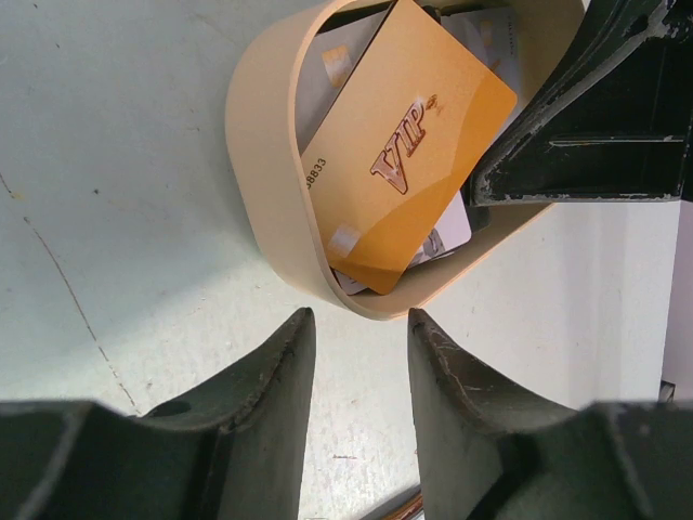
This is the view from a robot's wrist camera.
[request] the camera and the point at [227, 393] more than 2 inches apart? Write 1 for yes and 0 for no.
[reply] 1
[request] Distance to the point at [354, 393] exceeds distance to the point at [564, 155] by how much, in inches?
[reply] Approx. 1.5 inches
[request] Which one's nearer, the point at [406, 117] or the point at [69, 325]?
[reply] The point at [69, 325]
[request] Depth of the point at [392, 260] from the viewer, in inches?
[reply] Approx. 6.4 inches
[request] How far is the point at [578, 283] from where the picture was taken, in inches?
[reply] Approx. 14.7 inches
